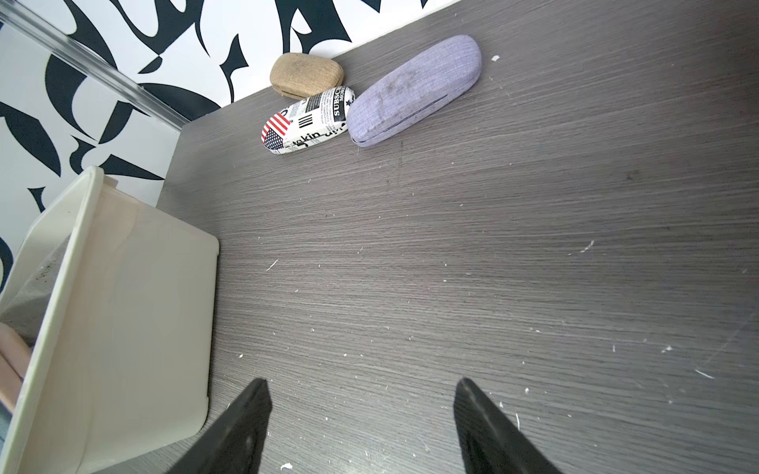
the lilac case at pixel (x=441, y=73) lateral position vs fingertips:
7.7 cm to the right
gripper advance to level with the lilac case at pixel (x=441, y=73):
25.9 cm
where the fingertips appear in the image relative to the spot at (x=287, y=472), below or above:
above
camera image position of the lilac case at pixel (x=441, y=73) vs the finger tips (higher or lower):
higher
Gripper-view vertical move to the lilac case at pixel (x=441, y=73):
up
